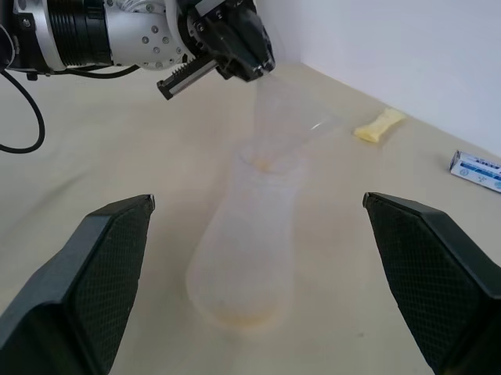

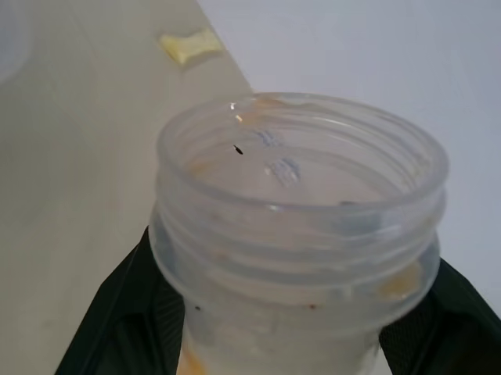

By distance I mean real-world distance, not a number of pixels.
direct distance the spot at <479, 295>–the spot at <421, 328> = 1.5 cm
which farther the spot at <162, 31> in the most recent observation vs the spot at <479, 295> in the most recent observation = the spot at <162, 31> in the most recent observation
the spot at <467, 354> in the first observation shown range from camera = 6.0 cm
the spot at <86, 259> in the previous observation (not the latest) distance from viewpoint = 6.1 cm
